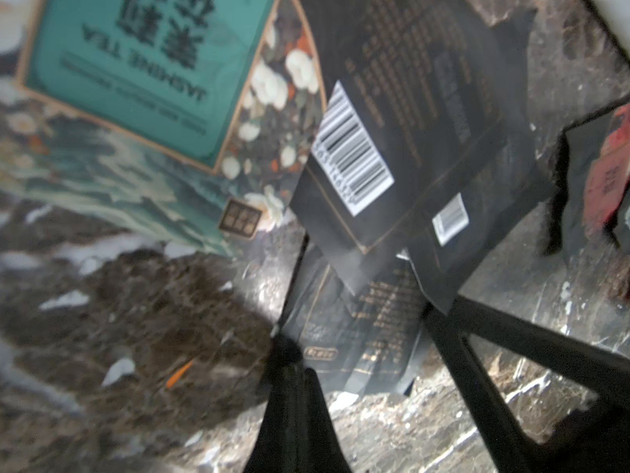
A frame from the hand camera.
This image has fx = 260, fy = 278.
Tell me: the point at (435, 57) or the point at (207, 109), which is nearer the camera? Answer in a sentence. Between the point at (435, 57) and the point at (207, 109), the one more in the foreground is the point at (207, 109).
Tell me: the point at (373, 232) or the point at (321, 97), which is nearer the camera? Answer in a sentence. Between the point at (373, 232) and the point at (321, 97), the one more in the foreground is the point at (321, 97).
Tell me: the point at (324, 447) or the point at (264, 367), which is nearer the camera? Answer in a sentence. Between the point at (324, 447) and the point at (264, 367), the one more in the foreground is the point at (324, 447).
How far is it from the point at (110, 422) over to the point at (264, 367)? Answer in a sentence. Measured in 3D, the distance from the point at (110, 422) to the point at (264, 367) is 1.7in.
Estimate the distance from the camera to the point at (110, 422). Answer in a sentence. The camera sees the point at (110, 422) at a depth of 2.8in.
